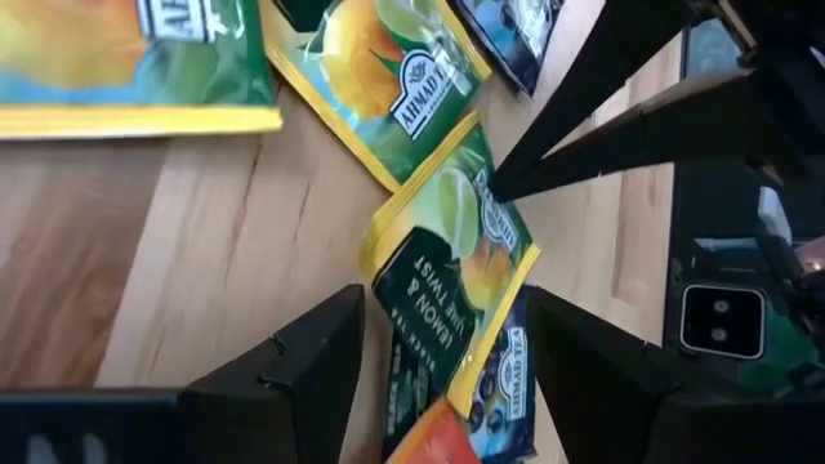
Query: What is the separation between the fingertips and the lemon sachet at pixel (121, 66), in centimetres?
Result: around 8.7cm
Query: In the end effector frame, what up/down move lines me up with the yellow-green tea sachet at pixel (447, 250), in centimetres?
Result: 0.8cm up
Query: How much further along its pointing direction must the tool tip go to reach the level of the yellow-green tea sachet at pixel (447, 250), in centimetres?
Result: around 2.0cm
